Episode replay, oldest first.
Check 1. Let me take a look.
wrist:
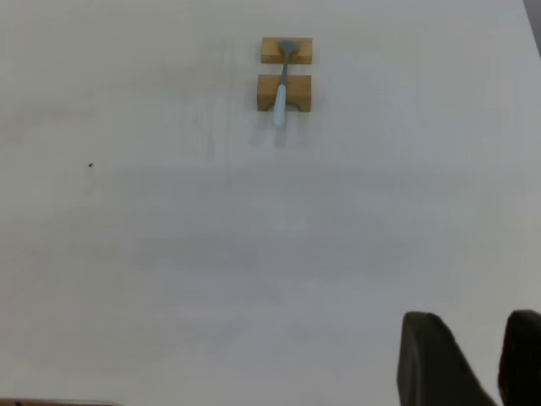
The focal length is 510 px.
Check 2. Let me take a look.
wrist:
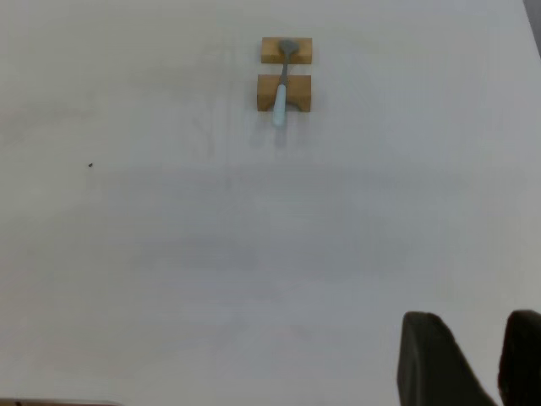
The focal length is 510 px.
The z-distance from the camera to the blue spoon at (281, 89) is 56.4 cm.
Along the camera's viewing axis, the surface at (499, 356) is 45.2 cm out.
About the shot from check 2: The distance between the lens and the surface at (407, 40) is 64.5 cm.
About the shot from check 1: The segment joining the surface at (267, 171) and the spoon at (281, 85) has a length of 9.7 cm.
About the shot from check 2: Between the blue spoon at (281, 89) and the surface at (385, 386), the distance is 32.0 cm.
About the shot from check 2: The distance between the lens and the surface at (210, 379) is 44.6 cm.
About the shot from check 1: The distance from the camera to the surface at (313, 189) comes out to 54.0 cm.
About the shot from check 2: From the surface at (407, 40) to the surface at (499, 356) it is 39.0 cm.
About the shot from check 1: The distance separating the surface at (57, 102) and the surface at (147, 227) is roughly 20.5 cm.
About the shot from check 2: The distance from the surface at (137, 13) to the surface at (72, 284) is 37.5 cm.
